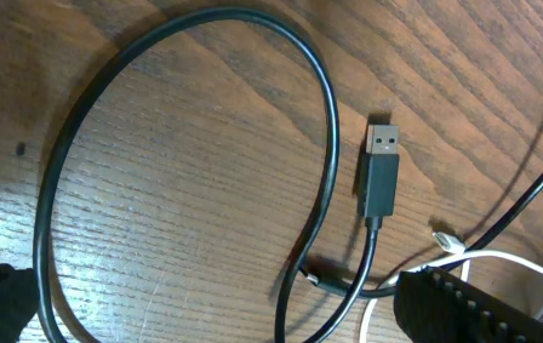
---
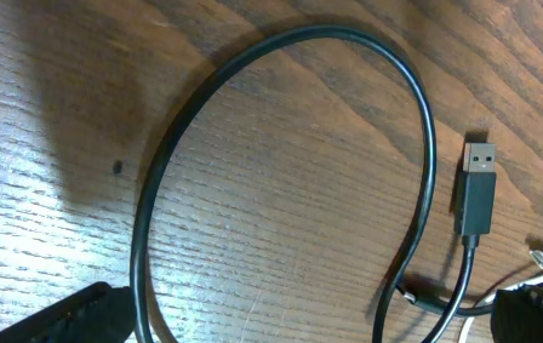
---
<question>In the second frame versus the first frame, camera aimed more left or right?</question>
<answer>left</answer>
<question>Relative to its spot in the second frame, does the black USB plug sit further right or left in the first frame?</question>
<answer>left</answer>
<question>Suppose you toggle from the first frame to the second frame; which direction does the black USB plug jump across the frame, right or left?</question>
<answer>right</answer>
